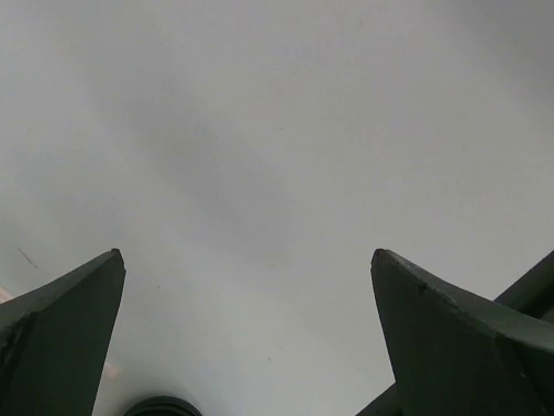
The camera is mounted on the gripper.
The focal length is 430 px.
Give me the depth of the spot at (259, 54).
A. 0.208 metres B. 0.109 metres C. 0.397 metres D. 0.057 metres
C
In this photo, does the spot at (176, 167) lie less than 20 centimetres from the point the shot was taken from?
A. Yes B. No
B
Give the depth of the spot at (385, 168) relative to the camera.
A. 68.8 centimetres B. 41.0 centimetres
B
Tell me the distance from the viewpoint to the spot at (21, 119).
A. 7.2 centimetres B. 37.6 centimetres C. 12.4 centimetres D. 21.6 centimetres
B
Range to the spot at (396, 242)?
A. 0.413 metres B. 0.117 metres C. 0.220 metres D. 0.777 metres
A
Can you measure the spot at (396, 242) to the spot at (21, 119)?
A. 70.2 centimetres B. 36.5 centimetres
B
